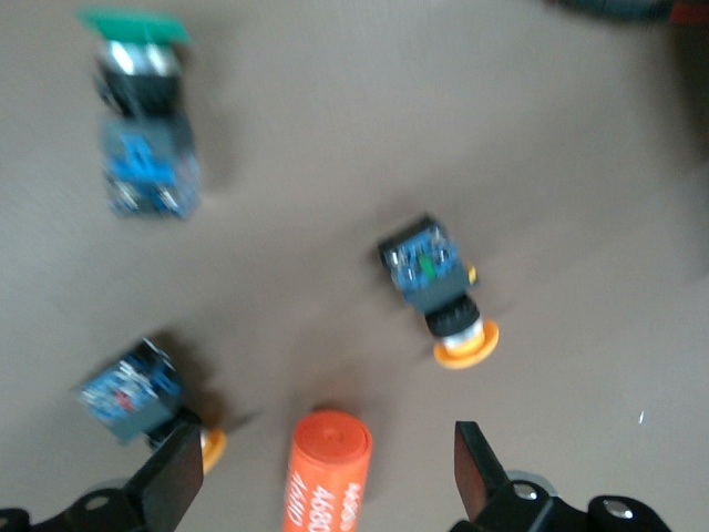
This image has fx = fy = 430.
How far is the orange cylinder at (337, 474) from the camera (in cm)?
24.5
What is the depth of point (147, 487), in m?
0.113
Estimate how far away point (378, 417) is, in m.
0.277
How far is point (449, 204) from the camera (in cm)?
23.6
